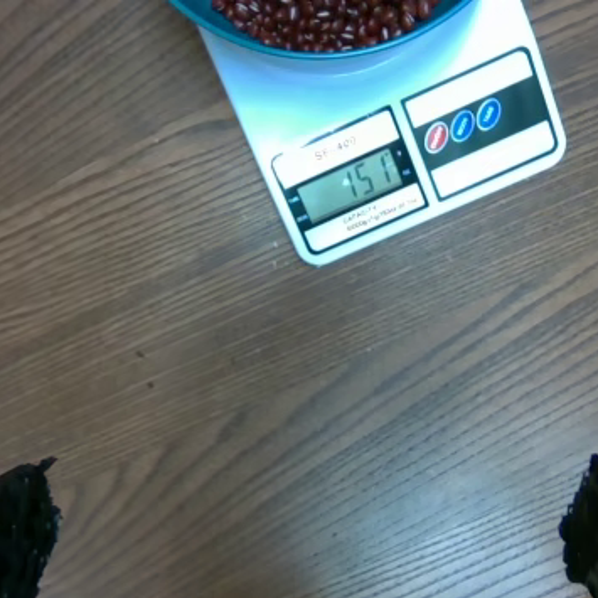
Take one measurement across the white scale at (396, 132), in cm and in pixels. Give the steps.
Physical size ~ 15.1 cm
Edge pixels: (255, 151), (531, 33)
Apparent size = sqrt((531 - 255)**2 + (151 - 33)**2) = 300 px
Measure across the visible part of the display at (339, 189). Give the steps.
Physical size ~ 5.1 cm
Edge pixels: (305, 205), (394, 166)
Apparent size = sqrt((394 - 305)**2 + (205 - 166)**2) = 97 px
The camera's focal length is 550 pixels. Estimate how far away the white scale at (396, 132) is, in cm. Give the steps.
Depth = focal length * physical size / apparent size = 550 * 15.1 / 300 = 27.7 cm
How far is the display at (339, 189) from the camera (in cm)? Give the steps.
Depth = focal length * physical size / apparent size = 550 * 5.1 / 97 = 28.9 cm
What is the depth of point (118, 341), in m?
0.32
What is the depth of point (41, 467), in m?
0.33
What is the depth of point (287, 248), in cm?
31.1
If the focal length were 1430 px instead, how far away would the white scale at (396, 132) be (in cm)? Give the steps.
Depth = focal length * physical size / apparent size = 1430 * 15.1 / 300 = 72.0 cm
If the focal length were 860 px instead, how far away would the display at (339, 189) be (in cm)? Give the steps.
Depth = focal length * physical size / apparent size = 860 * 5.1 / 97 = 45.2 cm
